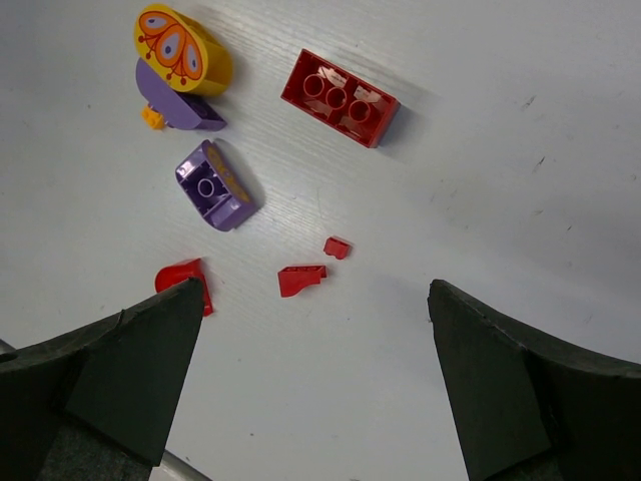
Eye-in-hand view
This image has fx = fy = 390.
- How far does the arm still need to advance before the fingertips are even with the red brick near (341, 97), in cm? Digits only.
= 13.9
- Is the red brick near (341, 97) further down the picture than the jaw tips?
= no
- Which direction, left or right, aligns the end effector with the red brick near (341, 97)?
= right
